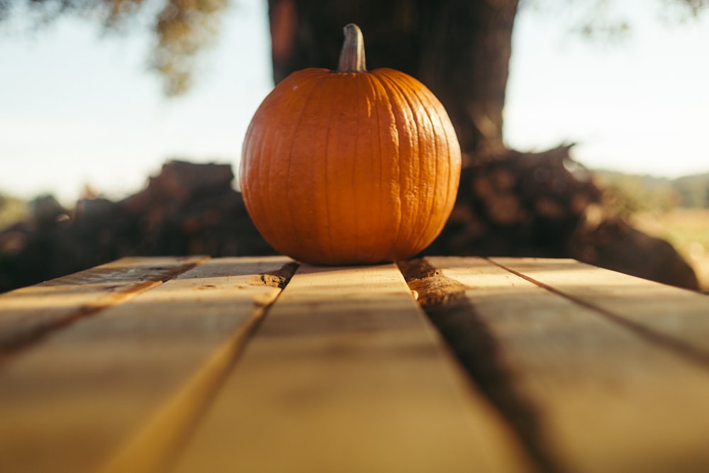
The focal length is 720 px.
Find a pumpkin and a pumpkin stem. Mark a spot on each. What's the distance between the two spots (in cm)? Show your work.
Pumpkin: pixel (349, 162), depth ~ 75.1 cm
Pumpkin stem: pixel (352, 51), depth ~ 83.4 cm
Gap across the image ~ 13.8 cm
Depth gap = 83.4 - 75.1 = 8.3 cm
Straight-line distance = sqrt(gap across the image**2 + depth gap**2) = sqrt(13.8**2 + 8.3**2) = 16.1 cm
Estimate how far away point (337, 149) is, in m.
0.75
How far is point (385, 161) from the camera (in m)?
0.76
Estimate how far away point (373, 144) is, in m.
0.75
